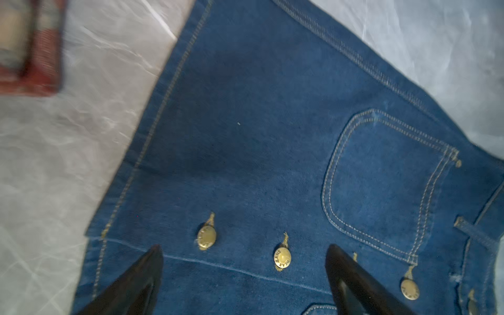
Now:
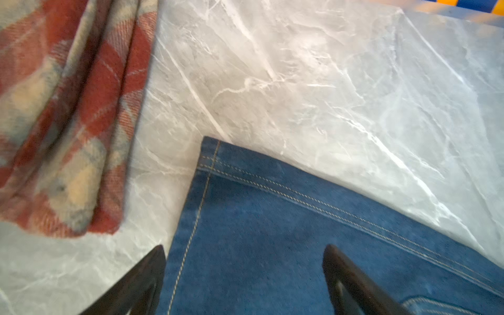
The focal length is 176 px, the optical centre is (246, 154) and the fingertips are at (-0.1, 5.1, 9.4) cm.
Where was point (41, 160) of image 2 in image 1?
out of view
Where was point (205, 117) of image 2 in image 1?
out of view
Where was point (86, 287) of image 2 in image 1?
[31, 145]
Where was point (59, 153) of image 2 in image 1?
out of view
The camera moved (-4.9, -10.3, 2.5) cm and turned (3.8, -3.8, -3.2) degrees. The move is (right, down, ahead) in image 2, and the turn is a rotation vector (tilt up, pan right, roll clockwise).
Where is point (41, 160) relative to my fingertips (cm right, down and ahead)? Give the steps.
In image 1: out of view, so can't triangulate
Depth by eye: about 11.4 cm
Right of the camera = (x - centre x) * depth / focal length = (41 - 246) * 11.4 / 176 = -13.3 cm
Down from the camera = (y - centre y) * depth / focal length = (160 - 154) * 11.4 / 176 = 0.4 cm
From the fingertips = (right, down, depth) - fingertips = (-13.3, 0.4, 11.4) - (-0.1, 5.1, 9.4) = (-13.2, -4.7, 2.0) cm
Between the fingers? no
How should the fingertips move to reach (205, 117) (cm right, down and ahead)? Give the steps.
In image 1: out of view, so can't triangulate
Depth by eye: about 15.8 cm
Right of the camera: about -3.6 cm
Down from the camera: about -3.1 cm
From the fingertips = (right, down, depth) - fingertips = (-3.6, -3.1, 15.8) - (-0.1, 5.1, 9.4) = (-3.5, -8.2, 6.4) cm
Between the fingers? no
